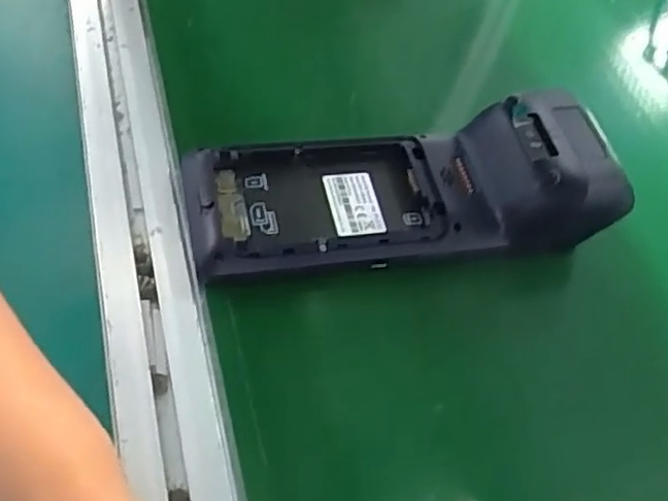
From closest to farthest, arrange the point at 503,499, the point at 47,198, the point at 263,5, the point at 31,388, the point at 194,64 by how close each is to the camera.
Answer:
the point at 31,388
the point at 47,198
the point at 263,5
the point at 194,64
the point at 503,499

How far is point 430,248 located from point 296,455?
497 millimetres

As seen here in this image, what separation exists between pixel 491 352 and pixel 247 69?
38.9 cm

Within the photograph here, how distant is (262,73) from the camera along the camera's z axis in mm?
655

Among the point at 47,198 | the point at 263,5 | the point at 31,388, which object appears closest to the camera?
the point at 31,388

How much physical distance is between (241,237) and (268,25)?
12.55 inches

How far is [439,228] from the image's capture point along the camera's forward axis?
33.9 cm

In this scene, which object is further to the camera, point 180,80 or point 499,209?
point 180,80

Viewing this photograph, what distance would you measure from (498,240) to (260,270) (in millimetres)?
122

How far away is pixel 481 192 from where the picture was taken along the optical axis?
354 millimetres

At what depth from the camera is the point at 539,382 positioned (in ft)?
2.376

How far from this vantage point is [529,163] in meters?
0.338

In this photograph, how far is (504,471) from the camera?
0.738 m

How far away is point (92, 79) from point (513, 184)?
0.239 m

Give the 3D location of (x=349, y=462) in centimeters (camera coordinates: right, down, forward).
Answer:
(1.8, 23.6, 75.7)

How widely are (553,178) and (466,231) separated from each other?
4.9 cm

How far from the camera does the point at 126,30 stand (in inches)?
16.15

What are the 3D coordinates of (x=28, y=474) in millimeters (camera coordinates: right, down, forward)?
(-97, 71, 214)

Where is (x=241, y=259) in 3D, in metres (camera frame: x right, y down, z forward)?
(-0.043, 0.004, 0.318)

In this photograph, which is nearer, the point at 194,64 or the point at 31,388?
the point at 31,388

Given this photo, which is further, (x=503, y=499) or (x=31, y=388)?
(x=503, y=499)

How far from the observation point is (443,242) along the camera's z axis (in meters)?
0.338

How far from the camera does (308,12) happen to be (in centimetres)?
57.5
